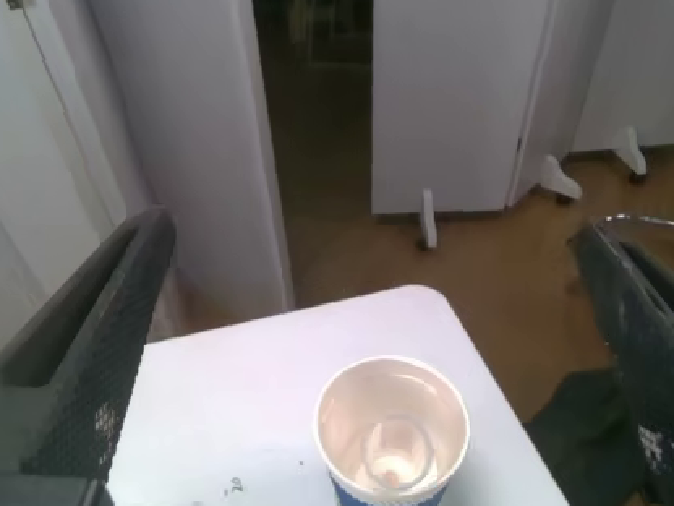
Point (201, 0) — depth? 789 mm
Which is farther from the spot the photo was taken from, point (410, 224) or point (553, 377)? point (410, 224)
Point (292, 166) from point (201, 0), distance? 1052 mm
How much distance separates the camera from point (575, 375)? 1057 mm
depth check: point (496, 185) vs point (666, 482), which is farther point (496, 185)
